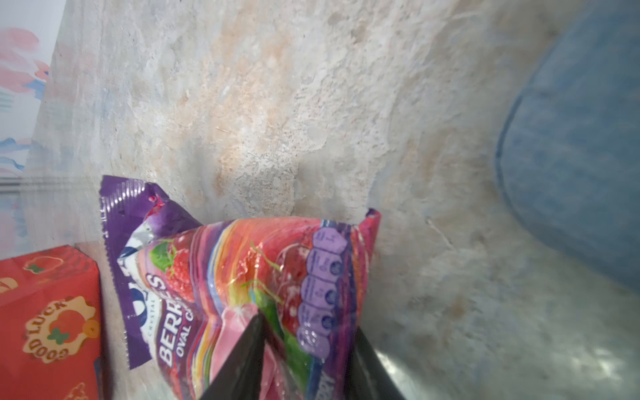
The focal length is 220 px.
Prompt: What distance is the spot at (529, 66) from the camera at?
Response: 0.06 m, roughly.

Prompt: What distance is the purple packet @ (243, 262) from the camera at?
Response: 0.08 m, roughly.

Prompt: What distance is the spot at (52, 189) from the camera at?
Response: 0.37 m, roughly.

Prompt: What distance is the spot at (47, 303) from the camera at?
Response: 0.24 m, roughly.

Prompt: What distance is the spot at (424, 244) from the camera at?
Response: 0.08 m, roughly.

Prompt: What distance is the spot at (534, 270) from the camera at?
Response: 0.07 m, roughly.

